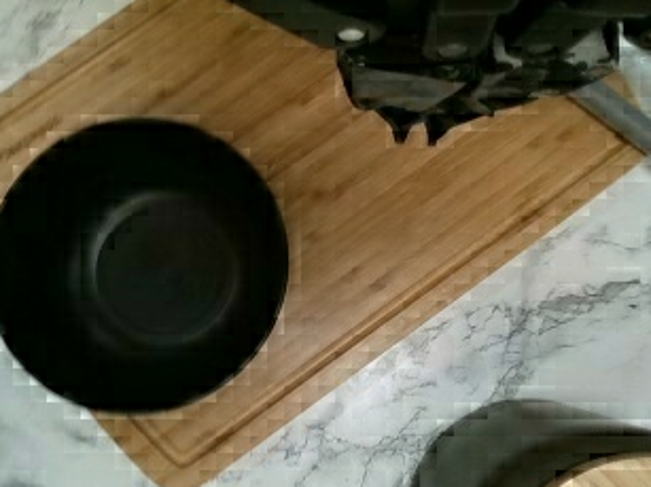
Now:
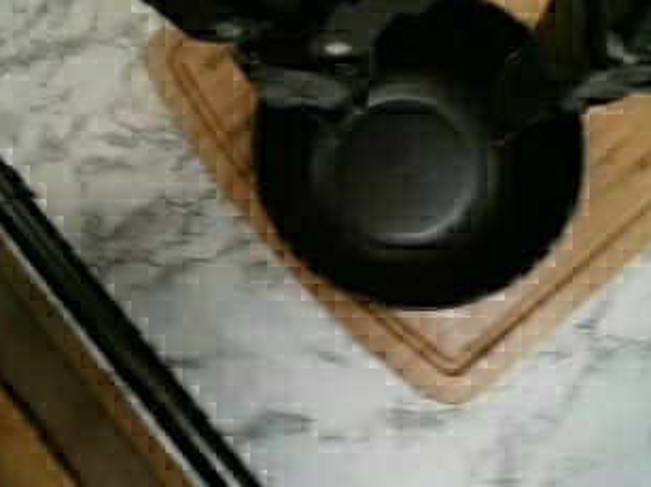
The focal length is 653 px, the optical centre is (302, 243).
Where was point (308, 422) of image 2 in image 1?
out of view
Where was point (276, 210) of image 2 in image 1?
[8, 305]
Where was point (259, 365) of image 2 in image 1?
[15, 439]
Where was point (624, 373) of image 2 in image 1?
[346, 475]
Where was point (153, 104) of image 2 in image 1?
out of view
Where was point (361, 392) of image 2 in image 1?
[105, 473]
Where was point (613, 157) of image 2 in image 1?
[350, 276]
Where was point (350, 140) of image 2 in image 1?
[117, 238]
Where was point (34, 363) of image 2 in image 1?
out of view
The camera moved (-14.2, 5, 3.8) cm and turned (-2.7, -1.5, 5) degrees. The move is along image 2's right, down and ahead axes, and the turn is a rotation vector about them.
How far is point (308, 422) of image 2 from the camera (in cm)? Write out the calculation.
In image 1: out of view, so can't triangulate
Depth: about 40.5 cm
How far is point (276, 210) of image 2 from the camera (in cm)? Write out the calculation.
In image 1: (8, 305)
Lens distortion: small
Corrected for the turn = (8, 305) rotated by (2.7, 1.5, -5) degrees = (35, 298)
Shift in x = 35 - 276 = -241 px
Pixels from centre = 35 - 302 = -267 px
Depth = (focal length * move right - pixels from centre * move ahead) / shift = (653 * (-14.2) - (-267) * 3.8) / (-241) = (-9272.6 - (-1014.6)) / (-241) = -8258 / (-241) = 34.3 cm
